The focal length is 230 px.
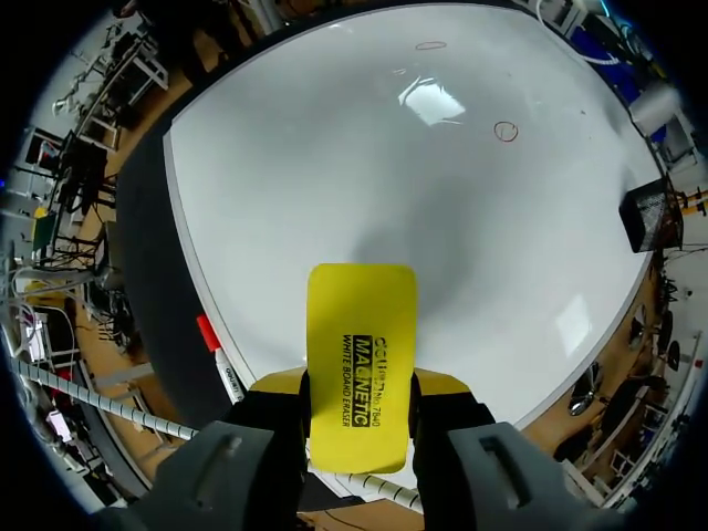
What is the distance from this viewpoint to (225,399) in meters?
0.187

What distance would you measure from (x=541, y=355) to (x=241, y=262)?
293 mm

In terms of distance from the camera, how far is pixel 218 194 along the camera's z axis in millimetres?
199

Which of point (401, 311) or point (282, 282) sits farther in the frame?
point (282, 282)

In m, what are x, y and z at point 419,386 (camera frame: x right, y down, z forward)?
(0.023, 0.045, 0.080)

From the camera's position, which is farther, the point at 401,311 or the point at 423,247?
the point at 423,247

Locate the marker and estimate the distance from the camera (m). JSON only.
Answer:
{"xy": [220, 361], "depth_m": 0.186}

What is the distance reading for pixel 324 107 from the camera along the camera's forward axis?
0.193 meters

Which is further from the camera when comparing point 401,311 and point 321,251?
point 321,251

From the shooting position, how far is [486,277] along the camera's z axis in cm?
17.0

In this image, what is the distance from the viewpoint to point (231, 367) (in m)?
0.187

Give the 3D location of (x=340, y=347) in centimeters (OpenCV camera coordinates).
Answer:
(-0.8, 3.1, 9.1)

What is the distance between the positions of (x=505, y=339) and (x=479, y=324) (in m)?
0.030

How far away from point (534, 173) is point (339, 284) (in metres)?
0.222

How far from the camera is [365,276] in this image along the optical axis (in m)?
0.096

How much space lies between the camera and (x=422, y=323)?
17.4 cm

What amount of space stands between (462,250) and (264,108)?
0.832ft

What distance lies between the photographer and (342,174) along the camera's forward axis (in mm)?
186

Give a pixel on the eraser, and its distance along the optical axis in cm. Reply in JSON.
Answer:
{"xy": [361, 361], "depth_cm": 8.9}
